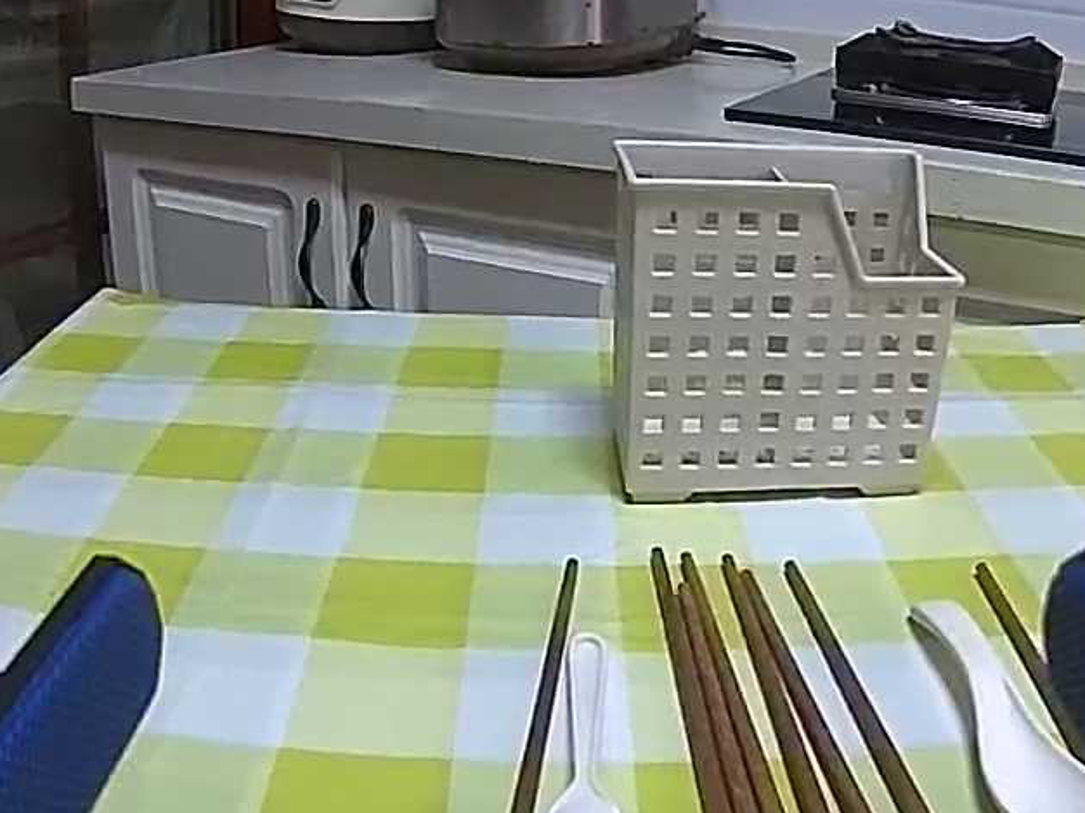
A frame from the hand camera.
If air were blown at the white slotted basket at pixel column 784, row 323 from the photo's middle outward, which way would the white slotted basket at pixel column 784, row 323 be pushed, right or left?

right

Swinging the camera to the left, is the white slotted basket at pixel column 784, row 323 lost from view earlier or later than the middle of the current shot?

earlier

